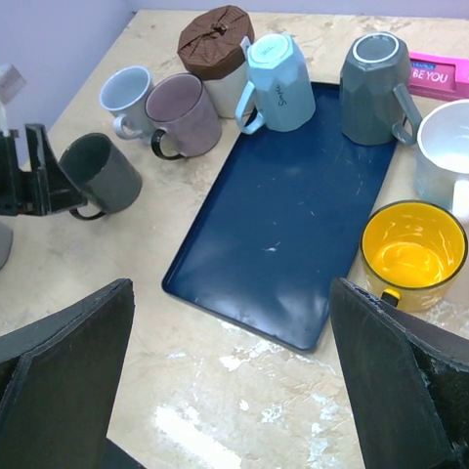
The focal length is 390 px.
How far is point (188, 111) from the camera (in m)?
0.51
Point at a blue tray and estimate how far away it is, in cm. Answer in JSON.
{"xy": [280, 220], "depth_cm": 49.1}
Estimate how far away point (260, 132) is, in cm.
56.4
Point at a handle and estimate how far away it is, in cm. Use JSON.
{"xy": [408, 139], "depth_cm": 45.6}
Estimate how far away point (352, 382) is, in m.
0.12
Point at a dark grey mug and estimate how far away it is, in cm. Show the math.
Pixel: (376, 100)
Opposite edges: (381, 32), (381, 144)
Apparent span = 144 - 32 = 112 px
Actual span: about 12.6 cm
Distance = focal length * actual span / apparent span = 390 * 12.6 / 112 = 43.9 cm
